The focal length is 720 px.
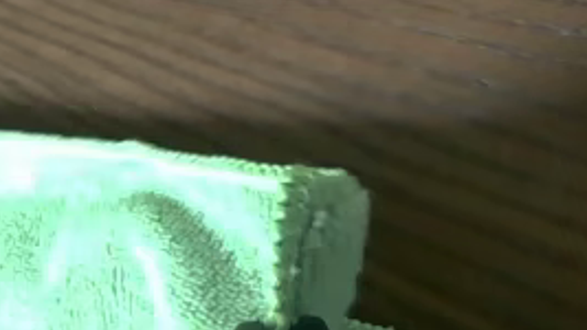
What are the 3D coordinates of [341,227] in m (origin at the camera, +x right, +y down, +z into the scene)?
(0.009, 0.012, 0.143)

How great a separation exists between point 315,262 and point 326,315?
0.012 m

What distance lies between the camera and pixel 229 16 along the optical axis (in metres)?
0.172

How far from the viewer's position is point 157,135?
0.182 metres

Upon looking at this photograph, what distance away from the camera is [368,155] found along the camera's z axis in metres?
0.151

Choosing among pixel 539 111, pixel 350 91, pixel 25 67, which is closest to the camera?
pixel 539 111

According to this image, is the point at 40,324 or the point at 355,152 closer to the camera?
the point at 355,152

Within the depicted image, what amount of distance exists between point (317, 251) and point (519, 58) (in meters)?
0.054

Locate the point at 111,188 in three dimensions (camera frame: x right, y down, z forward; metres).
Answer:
(-0.044, 0.005, 0.171)

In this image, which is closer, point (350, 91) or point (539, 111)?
point (539, 111)

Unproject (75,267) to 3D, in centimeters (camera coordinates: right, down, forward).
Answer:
(-5.4, 2.5, 17.7)

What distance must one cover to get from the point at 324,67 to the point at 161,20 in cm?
5.1

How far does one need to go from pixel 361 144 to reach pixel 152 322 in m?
0.061

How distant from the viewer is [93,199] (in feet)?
0.574

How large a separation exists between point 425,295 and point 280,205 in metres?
0.034

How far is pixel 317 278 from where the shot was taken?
13.9cm

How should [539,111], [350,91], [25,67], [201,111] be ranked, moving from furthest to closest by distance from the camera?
[25,67], [201,111], [350,91], [539,111]

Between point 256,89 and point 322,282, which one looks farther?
point 256,89

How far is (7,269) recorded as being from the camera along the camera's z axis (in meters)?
0.192

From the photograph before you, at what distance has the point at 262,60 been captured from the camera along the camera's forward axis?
0.547ft

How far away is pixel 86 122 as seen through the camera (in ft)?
0.639

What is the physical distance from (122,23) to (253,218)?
0.256 ft

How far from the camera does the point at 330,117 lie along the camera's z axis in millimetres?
156
